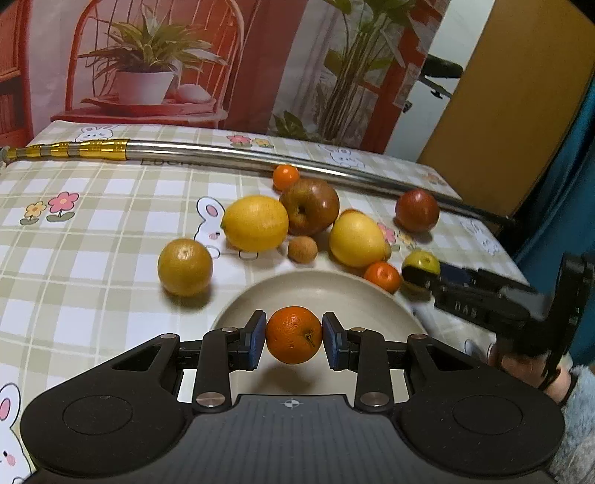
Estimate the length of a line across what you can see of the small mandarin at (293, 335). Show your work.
Actual size ≈ 3.1 cm
Opposite edges: (291, 306), (296, 364)
Apparent size = sqrt((296 - 291)^2 + (364 - 306)^2) = 58 px
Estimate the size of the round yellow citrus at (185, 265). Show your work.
Actual size ≈ 4.6 cm
Opposite edges: (185, 238), (185, 298)
Apparent size = 298 - 238 = 60 px
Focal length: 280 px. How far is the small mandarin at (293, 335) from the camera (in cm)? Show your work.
Distance = focal length * actual size / apparent size = 280 * 3.1 / 58 = 15.0 cm
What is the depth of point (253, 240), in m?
0.25
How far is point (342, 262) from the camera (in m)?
0.29
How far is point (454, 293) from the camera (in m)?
0.20
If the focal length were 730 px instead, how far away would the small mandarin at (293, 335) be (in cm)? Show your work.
Distance = focal length * actual size / apparent size = 730 * 3.1 / 58 = 39.0 cm
